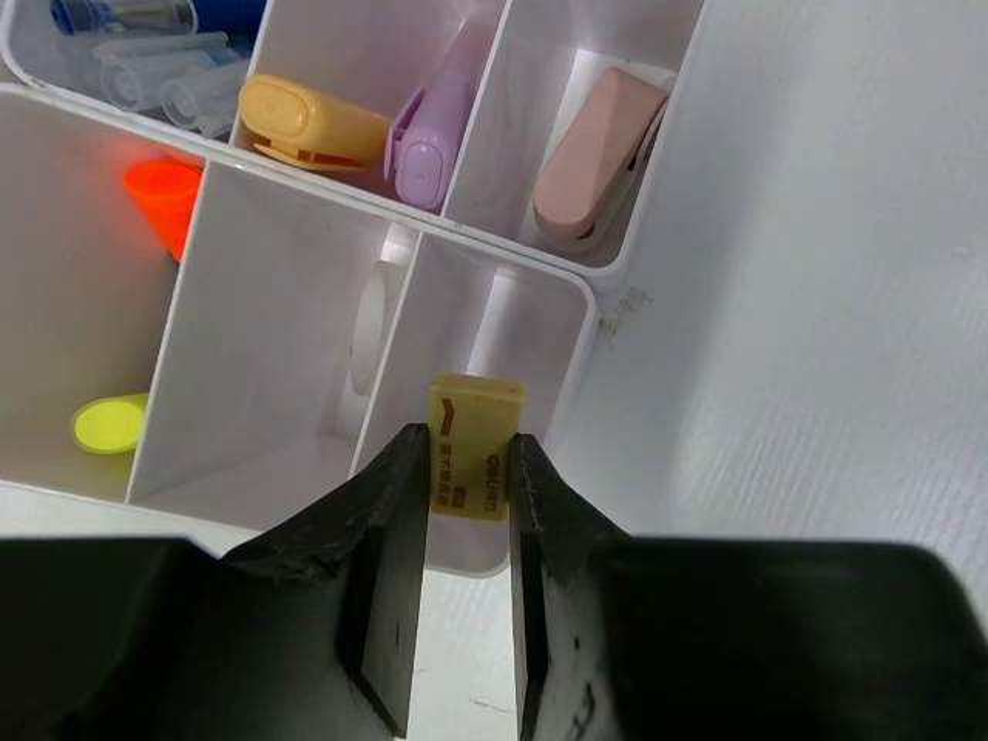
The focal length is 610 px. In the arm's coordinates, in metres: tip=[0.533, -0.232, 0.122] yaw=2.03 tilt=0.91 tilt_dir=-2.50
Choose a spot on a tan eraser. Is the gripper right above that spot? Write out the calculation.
Tan eraser: at (470, 448)
Spot straight below the gripper: (469, 443)
Error right in the picture ≈ 0.004 m
Error up in the picture ≈ 0.000 m
Picture right, in the arm's axes = (cos(yaw), sin(yaw)) = (cos(2.03), sin(2.03)) = (-0.443, 0.896)
Picture up, in the arm's axes = (-sin(yaw), cos(yaw)) = (-0.896, -0.443)
Move = error right × picture right + error up × picture up = 0.004 × (-0.443, 0.896) + 0.000 × (-0.896, -0.443) = (-0.002, 0.004) m
Goal = tip + move = (0.533, -0.232) + (-0.002, 0.004) = (0.531, -0.228) m
Distance to move = √((-0.002)² + 0.004²) = 0.004 m
Lined up (within 0.02 m)? 0.004 < 0.02, so yes
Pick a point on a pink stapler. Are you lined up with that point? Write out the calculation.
Pink stapler: at (601, 155)
Spot straight below the gripper: (469, 443)
Error right in the picture ≈ 0.027 m
Error up in the picture ≈ 0.090 m
Picture right, in the arm's axes = (cos(yaw), sin(yaw)) = (cos(2.03), sin(2.03)) = (-0.443, 0.896)
Picture up, in the arm's axes = (-sin(yaw), cos(yaw)) = (-0.896, -0.443)
Move = error right × picture right + error up × picture up = 0.027 × (-0.443, 0.896) + 0.090 × (-0.896, -0.443) = (-0.093, -0.016) m
Goal = tip + move = (0.533, -0.232) + (-0.093, -0.016) = (0.440, -0.248) m
Distance to move = √((-0.093)² + (-0.016)²) = 0.094 m
Lined up (within 0.02 m)? 0.094 ≥ 0.02, so no
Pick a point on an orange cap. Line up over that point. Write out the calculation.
Orange cap: at (164, 193)
Spot straight below the gripper: (469, 443)
Error right in the picture ≈ -0.095 m
Error up in the picture ≈ 0.069 m
Picture right, in the arm's axes = (cos(yaw), sin(yaw)) = (cos(2.03), sin(2.03)) = (-0.443, 0.896)
Picture up, in the arm's axes = (-sin(yaw), cos(yaw)) = (-0.896, -0.443)
Move = error right × picture right + error up × picture up = -0.095 × (-0.443, 0.896) + 0.069 × (-0.896, -0.443) = (-0.020, -0.116) m
Goal = tip + move = (0.533, -0.232) + (-0.020, -0.116) = (0.513, -0.348) m
Distance to move = √((-0.020)² + (-0.116)²) = 0.118 m
Lined up before the move (within 0.02 m)? 0.118 ≥ 0.02, so no
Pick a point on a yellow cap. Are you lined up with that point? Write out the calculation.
Yellow cap: at (108, 423)
Spot straight below the gripper: (469, 443)
Error right in the picture ≈ -0.102 m
Error up in the picture ≈ 0.004 m
Picture right, in the arm's axes = (cos(yaw), sin(yaw)) = (cos(2.03), sin(2.03)) = (-0.443, 0.896)
Picture up, in the arm's axes = (-sin(yaw), cos(yaw)) = (-0.896, -0.443)
Move = error right × picture right + error up × picture up = -0.102 × (-0.443, 0.896) + 0.004 × (-0.896, -0.443) = (0.042, -0.093) m
Goal = tip + move = (0.533, -0.232) + (0.042, -0.093) = (0.575, -0.325) m
Distance to move = √(0.042² + (-0.093)²) = 0.102 m
Lined up (within 0.02 m)? 0.102 ≥ 0.02, so no
